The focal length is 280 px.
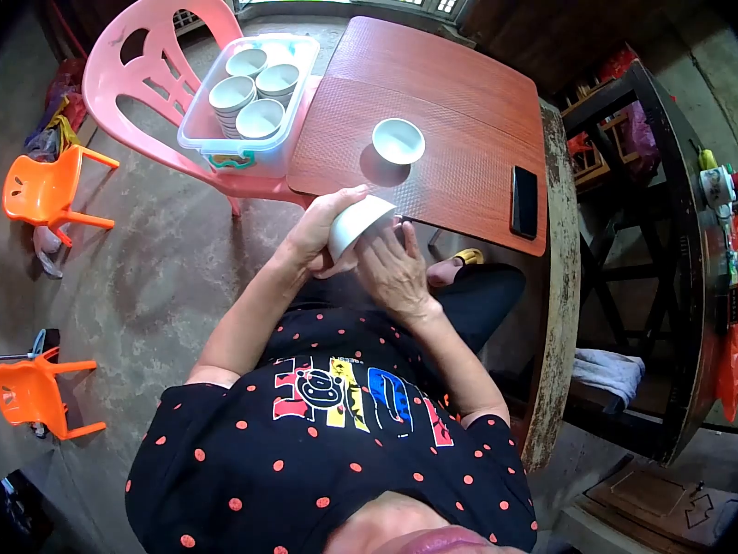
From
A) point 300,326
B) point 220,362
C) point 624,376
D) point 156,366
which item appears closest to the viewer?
point 220,362

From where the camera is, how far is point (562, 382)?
1.936 feet

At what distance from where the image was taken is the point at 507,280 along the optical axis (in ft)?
1.782

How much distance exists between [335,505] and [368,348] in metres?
0.277

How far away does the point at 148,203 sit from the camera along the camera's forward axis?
91.8cm

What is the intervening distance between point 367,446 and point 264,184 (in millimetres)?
577

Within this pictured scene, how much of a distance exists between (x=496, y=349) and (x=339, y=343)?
0.935m

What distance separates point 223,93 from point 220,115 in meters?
0.050

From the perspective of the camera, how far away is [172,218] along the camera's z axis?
94.3cm

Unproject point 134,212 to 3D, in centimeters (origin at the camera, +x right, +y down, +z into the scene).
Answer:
(-103.4, -28.0, 90.8)

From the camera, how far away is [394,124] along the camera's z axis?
0.477 meters

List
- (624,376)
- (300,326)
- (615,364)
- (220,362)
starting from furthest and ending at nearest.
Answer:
1. (615,364)
2. (624,376)
3. (300,326)
4. (220,362)

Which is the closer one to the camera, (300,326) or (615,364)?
(300,326)

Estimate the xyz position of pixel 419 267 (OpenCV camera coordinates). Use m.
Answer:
(0.068, -0.013, 0.380)

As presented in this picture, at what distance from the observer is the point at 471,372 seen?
15.19 inches

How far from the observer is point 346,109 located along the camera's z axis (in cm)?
51.4

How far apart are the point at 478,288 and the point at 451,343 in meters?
0.215

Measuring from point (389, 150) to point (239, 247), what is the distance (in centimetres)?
73.6

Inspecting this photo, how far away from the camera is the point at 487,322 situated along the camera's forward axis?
0.557m

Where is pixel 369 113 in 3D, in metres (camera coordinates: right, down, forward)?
(0.000, -0.339, 0.520)

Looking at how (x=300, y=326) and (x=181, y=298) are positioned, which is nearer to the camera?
(x=300, y=326)

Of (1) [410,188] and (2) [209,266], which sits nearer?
(1) [410,188]

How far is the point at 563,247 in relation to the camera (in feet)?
2.019
